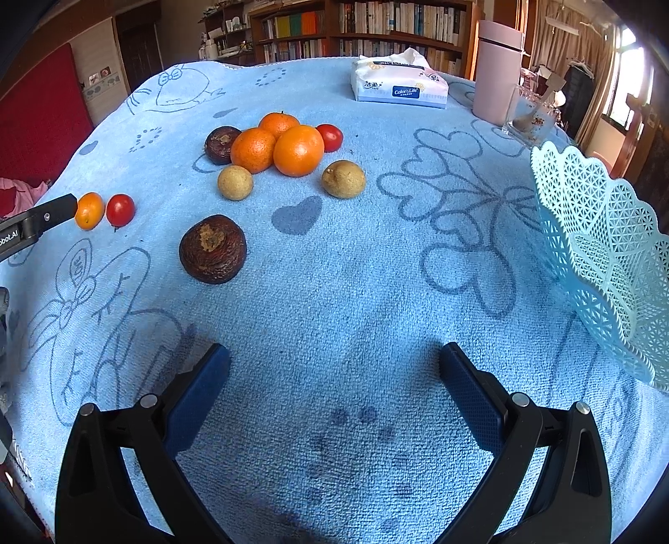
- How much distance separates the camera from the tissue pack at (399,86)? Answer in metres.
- roughly 0.25 metres
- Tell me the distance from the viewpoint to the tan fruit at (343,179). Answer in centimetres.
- roughly 15 centimetres
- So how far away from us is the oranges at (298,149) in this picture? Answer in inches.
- roughly 7 inches
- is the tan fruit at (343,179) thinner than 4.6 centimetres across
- yes
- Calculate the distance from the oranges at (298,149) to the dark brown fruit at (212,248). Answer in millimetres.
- roughly 95 millimetres
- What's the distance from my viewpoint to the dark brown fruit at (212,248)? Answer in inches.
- roughly 5 inches
